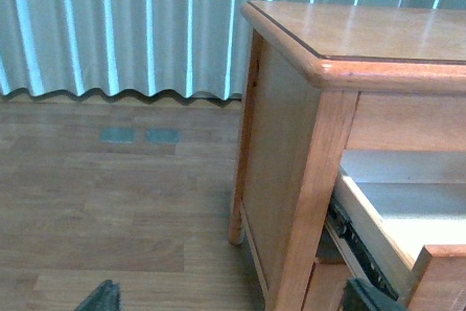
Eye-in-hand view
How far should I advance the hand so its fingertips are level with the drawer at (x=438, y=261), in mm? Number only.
159
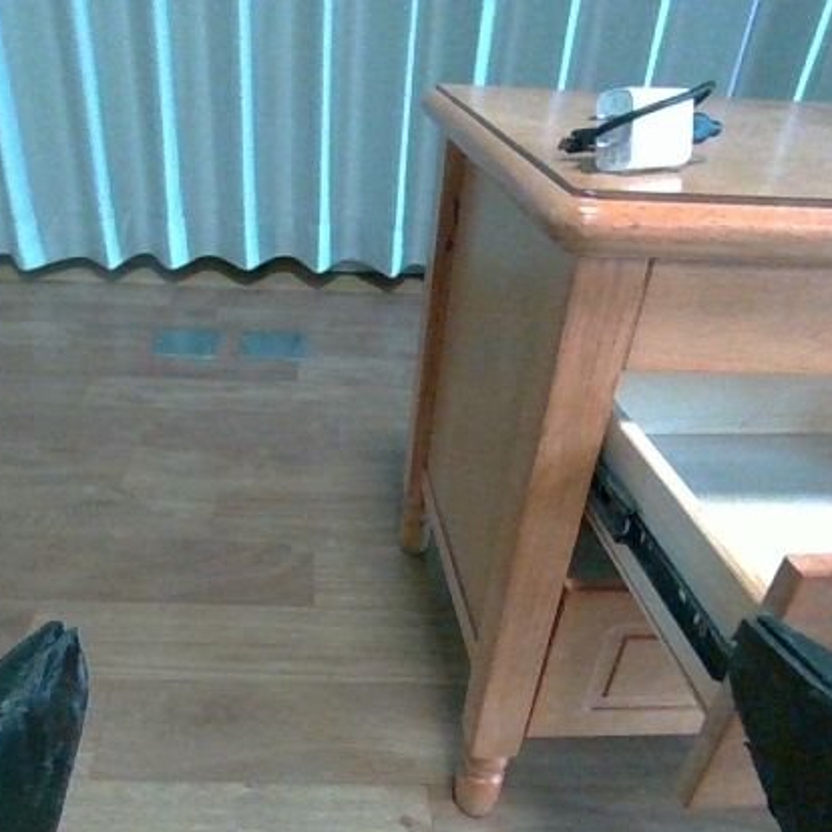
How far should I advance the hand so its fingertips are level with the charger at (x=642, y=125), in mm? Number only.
347
